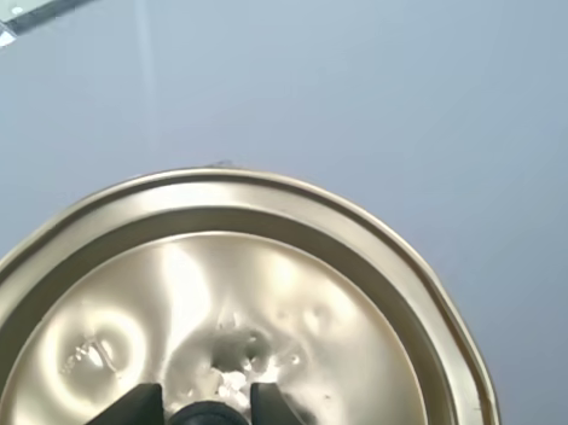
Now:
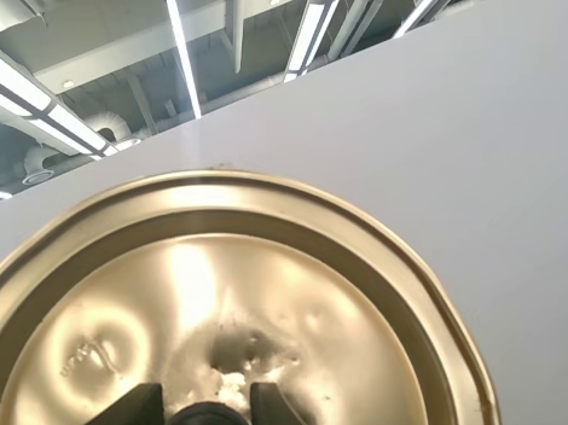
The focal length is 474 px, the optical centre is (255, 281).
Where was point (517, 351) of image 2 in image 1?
[516, 282]
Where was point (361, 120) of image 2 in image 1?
[340, 18]
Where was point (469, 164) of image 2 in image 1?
[464, 70]
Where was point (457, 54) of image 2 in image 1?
out of view
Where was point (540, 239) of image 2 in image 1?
[544, 155]
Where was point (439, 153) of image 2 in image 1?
[430, 57]
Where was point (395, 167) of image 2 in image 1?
[379, 73]
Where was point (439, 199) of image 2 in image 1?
[429, 110]
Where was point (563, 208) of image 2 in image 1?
out of view
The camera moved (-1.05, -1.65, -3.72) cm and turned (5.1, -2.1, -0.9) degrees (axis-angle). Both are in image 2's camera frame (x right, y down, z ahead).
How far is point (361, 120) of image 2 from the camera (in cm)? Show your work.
In image 1: (340, 18)
Lens distortion: small
Corrected for the turn = (340, 18) rotated by (-5.1, 2.1, 0.9) degrees = (358, 70)
Disparity in y = 70 - 120 = -50 px
Pixels from centre = 70 - 281 = -211 px
Depth = (focal length * move down - pixels from centre * move ahead) / disparity = (474 * (-1.65) - (-211) * (-3.72)) / (-50) = (-782.1 - 784.92) / (-50) = -1567.02 / (-50) = 31.3 cm
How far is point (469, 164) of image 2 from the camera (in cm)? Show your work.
In image 1: (464, 70)
Lens distortion: small
Corrected for the turn = (464, 70) rotated by (-5.1, 2.1, 0.9) degrees = (480, 119)
Disparity in y = 119 - 164 = -45 px
Pixels from centre = 119 - 281 = -162 px
Depth = (focal length * move down - pixels from centre * move ahead) / disparity = (474 * (-1.65) - (-162) * (-3.72)) / (-45) = (-782.1 - 602.64) / (-45) = -1384.74 / (-45) = 30.8 cm
